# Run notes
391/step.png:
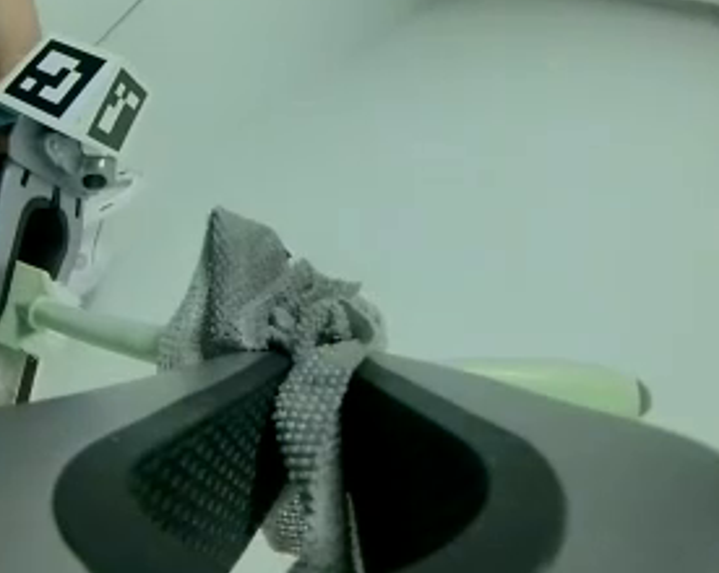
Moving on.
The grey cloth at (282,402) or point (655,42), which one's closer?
the grey cloth at (282,402)
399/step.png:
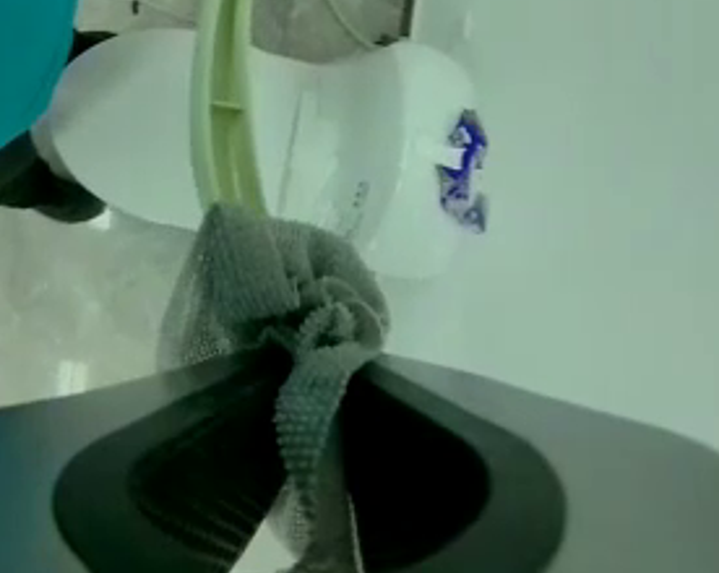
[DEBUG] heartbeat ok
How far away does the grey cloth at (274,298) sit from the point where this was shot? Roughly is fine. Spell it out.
four inches
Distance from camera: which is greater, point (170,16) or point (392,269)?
point (170,16)
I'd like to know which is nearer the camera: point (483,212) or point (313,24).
point (483,212)
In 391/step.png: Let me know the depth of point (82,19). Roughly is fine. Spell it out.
forty-two inches
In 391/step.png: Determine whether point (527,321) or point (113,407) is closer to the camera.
point (113,407)
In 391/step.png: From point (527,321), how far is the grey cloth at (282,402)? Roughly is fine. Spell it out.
twenty-six inches
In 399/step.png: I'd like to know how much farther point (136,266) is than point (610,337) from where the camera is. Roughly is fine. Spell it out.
eighteen inches
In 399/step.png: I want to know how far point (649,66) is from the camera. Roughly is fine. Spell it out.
eighteen inches
